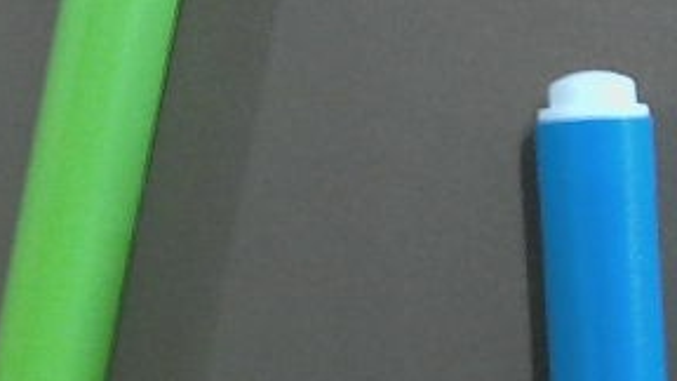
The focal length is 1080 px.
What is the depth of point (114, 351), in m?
0.16
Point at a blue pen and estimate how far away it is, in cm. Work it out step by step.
Position in the image: (595, 135)
Edges: (551, 366), (663, 360)
Apparent span = sqrt((663 - 551)^2 + (366 - 360)^2) = 112 px
True span ≈ 1.5 cm
Distance = focal length * true span / apparent span = 1080 * 1.5 / 112 = 14.5 cm
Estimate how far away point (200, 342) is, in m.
0.15
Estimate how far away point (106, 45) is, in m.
0.14
